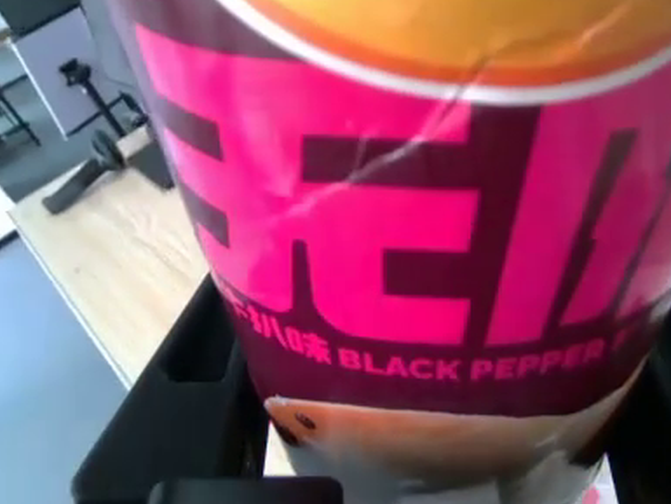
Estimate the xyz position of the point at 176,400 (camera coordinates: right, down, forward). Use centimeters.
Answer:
(-2.1, 2.0, 8.1)

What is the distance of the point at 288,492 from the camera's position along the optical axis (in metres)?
0.065

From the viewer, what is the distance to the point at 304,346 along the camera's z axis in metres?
0.066

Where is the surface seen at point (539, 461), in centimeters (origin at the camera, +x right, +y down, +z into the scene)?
(2.8, 2.8, 7.6)

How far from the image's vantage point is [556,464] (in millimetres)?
78

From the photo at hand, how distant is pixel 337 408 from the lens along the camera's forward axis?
2.84 inches

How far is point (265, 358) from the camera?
7.2 centimetres

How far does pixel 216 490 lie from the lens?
65mm

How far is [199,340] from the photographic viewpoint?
93 millimetres

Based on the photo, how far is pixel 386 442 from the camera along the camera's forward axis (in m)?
0.074

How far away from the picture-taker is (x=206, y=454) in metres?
0.074

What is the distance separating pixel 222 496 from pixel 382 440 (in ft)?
0.068

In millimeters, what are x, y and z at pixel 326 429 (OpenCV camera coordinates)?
(-1, 23, 77)
